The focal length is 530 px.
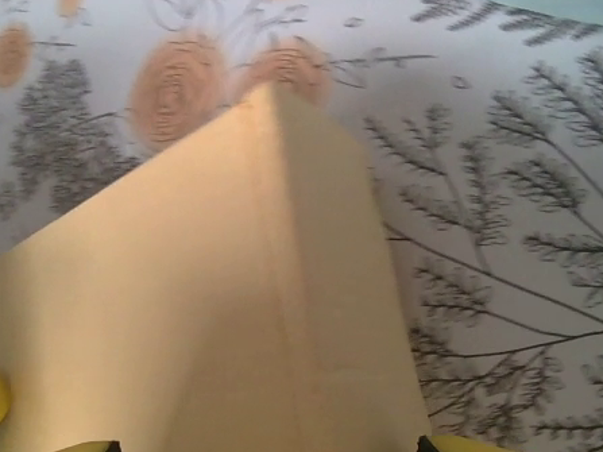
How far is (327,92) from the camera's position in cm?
15.1

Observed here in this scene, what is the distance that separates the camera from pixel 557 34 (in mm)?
125

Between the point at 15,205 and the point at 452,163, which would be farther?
the point at 15,205

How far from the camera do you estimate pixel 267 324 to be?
90mm

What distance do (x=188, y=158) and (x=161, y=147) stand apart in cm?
7.7

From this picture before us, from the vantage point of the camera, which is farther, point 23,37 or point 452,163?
point 23,37

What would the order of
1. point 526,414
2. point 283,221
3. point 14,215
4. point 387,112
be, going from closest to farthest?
point 283,221 < point 526,414 < point 387,112 < point 14,215

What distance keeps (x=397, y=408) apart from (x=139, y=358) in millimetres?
54

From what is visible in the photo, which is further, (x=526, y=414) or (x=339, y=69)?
(x=339, y=69)

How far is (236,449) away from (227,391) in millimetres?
10

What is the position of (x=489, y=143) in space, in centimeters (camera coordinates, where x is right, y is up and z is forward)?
(4.4, 1.9, 12.8)

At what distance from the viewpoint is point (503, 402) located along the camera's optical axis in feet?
0.388

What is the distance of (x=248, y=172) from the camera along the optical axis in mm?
98

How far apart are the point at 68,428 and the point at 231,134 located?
7.9 cm

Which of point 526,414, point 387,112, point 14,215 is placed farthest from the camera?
point 14,215

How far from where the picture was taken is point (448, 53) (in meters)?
0.136

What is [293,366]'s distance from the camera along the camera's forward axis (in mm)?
86

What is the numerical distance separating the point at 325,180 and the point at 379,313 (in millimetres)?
31

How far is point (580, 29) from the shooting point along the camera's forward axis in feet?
0.402

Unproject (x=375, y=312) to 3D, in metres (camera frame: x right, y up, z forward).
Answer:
(0.015, -0.018, 0.111)

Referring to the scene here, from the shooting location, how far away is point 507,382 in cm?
11.9

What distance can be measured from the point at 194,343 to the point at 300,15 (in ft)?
0.345

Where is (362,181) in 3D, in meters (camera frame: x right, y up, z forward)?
(0.014, 0.011, 0.129)
